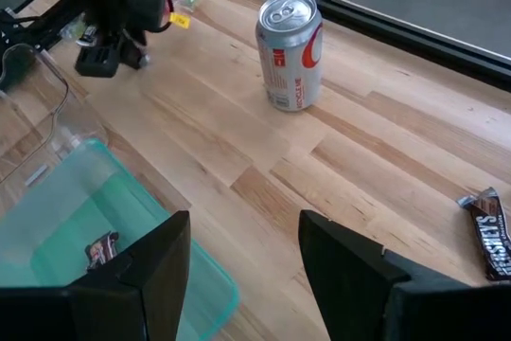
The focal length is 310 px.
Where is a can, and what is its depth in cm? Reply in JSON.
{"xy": [290, 23], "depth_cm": 28.3}
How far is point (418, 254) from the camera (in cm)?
28.8
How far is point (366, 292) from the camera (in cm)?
6.6
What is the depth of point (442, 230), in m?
0.291
